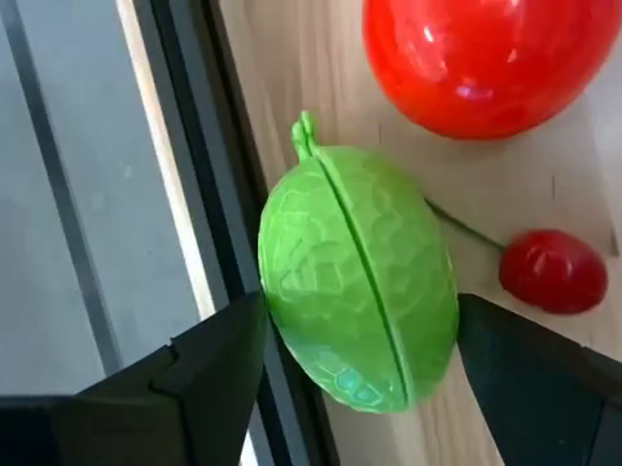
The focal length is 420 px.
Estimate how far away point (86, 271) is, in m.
1.355
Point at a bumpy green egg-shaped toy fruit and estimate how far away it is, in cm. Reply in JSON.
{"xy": [355, 267], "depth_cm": 8.7}
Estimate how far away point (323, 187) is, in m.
0.093
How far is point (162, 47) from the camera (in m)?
0.139
